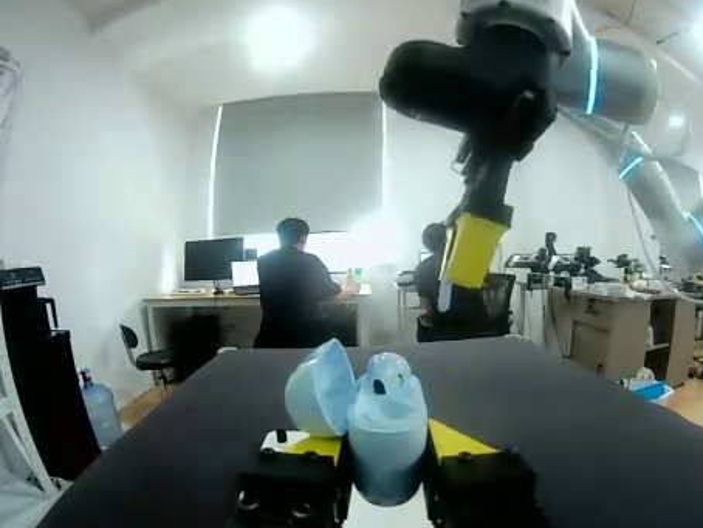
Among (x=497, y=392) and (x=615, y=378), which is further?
(x=615, y=378)

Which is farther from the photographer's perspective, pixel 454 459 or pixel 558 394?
pixel 558 394

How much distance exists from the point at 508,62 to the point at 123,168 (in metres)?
2.508

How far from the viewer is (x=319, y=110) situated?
107.62 inches

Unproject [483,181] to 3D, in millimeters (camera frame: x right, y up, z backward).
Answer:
(71, 46, -164)

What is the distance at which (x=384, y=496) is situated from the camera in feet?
0.285

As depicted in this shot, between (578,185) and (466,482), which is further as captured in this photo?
(578,185)

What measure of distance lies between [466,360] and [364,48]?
7.714ft

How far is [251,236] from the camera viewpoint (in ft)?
8.889

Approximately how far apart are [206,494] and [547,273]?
2.297m

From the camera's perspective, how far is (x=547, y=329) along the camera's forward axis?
1.983 m

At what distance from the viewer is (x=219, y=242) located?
244.2 centimetres

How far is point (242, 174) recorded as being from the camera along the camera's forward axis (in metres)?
2.752

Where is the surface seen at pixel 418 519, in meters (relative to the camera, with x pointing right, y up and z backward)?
(0.042, -0.176, -0.171)

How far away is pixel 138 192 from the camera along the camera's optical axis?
2059 mm

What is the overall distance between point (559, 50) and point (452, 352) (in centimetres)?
55.5

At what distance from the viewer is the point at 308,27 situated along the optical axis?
1.767m

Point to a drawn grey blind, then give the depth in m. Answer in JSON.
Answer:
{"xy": [296, 161], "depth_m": 2.735}
